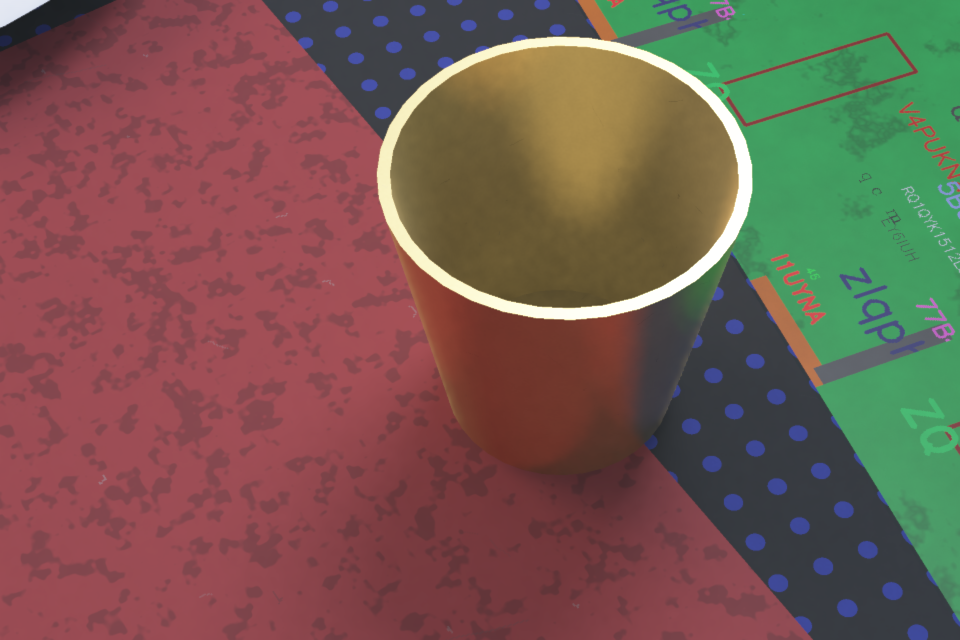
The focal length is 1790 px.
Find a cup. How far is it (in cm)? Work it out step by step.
Position in the image: (563, 225)
Opposite edges: (463, 428), (619, 43)
Span in the image = √((619 - 463)² + (428 - 43)²) = 415 px
Physical span ≈ 10.8 cm
Depth = focal length · physical span / span in the image = 1790 · 10.8 / 415 = 46.6 cm
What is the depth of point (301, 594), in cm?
44.8
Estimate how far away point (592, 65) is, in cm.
44.4
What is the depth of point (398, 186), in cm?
42.5
